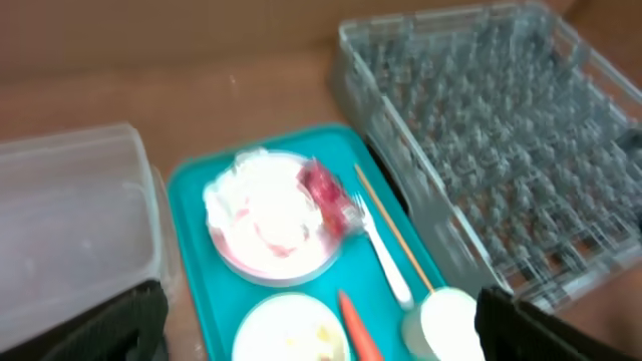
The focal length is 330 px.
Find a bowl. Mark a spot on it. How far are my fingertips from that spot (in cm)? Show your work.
Where the fingertips would meet: pixel (318, 296), depth ≈ 9.5 cm
Bowl: pixel (291, 336), depth ≈ 37.0 cm
Ahead = object depth - fingertip depth = 37.0 - 9.5 = 27.5 cm
Right of the fingertips ≈ -3.4 cm
Down from the fingertips ≈ 14.3 cm
Total distance = √(ahead² + right² + down²) = √(27.5² + (-3.4)² + 14.3²) = 31.2 cm
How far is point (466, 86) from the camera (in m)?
0.620
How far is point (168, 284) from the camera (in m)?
0.390
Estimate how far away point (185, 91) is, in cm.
54.8
